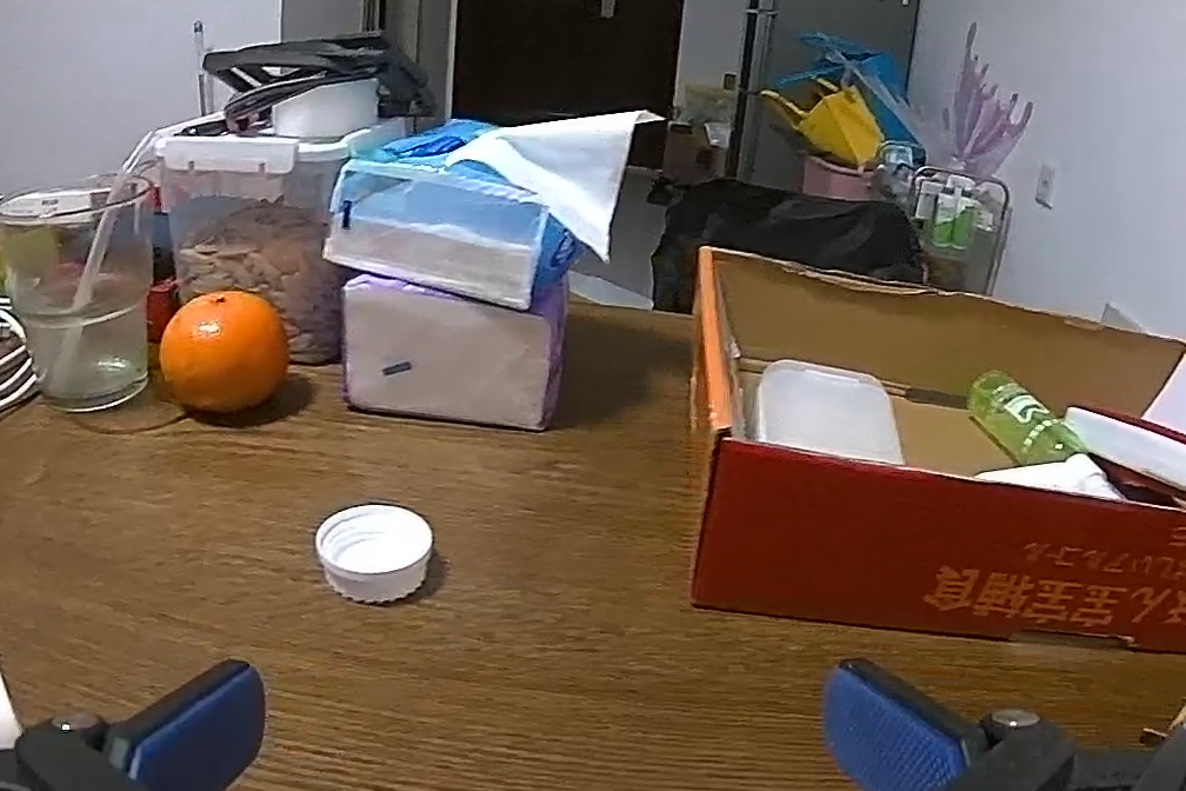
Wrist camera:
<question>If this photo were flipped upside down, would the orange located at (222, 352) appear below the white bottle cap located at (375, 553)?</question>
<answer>yes</answer>
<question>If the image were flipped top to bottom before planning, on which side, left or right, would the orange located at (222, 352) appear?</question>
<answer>left</answer>
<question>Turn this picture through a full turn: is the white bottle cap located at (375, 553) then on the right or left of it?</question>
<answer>left</answer>
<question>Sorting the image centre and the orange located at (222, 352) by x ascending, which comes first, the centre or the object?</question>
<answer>the object</answer>
